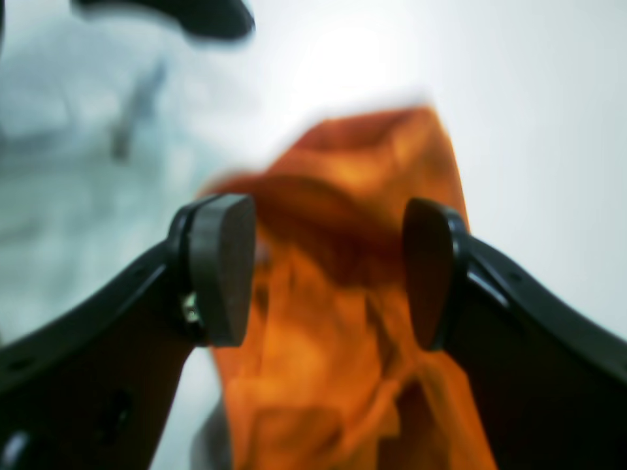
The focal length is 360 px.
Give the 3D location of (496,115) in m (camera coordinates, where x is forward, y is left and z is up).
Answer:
(0.315, -0.163, 0.107)

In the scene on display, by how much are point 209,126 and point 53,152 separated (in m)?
0.121

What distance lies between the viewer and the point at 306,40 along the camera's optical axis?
33.3cm

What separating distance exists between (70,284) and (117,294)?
22.1 centimetres

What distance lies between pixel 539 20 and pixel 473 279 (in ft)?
1.349

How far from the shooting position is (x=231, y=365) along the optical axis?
0.226 m

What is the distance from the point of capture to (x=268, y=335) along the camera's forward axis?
23.4 centimetres

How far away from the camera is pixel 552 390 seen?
0.187ft

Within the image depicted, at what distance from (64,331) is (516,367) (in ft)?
0.265

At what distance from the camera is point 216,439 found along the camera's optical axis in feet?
0.736

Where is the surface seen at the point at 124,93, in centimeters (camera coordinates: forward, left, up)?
(30.5, 15.8, 11.9)

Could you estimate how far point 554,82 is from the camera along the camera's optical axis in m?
0.331

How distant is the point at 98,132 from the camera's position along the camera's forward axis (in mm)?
291

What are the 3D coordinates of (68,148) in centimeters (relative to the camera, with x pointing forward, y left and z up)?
(28.5, 19.2, 6.8)

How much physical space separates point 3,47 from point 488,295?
426 mm

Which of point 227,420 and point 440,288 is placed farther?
point 227,420

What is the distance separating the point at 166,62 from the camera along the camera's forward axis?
317 millimetres

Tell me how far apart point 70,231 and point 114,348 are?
24.5cm

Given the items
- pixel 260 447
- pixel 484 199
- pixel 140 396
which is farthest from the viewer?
pixel 484 199

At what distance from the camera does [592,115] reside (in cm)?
32.0

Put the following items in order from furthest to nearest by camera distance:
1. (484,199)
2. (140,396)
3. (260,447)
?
(484,199)
(260,447)
(140,396)

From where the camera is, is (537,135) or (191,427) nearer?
(191,427)

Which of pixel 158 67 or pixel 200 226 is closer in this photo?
pixel 200 226
